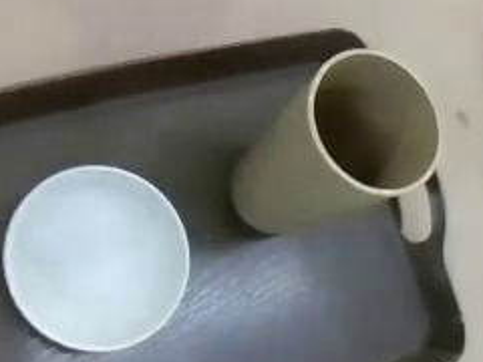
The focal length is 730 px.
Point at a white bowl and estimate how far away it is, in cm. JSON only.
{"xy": [99, 256], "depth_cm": 46.3}
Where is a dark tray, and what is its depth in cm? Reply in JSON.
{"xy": [310, 336], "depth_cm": 54.1}
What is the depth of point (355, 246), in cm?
57.5
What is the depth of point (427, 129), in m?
0.43
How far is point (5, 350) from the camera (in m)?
0.44
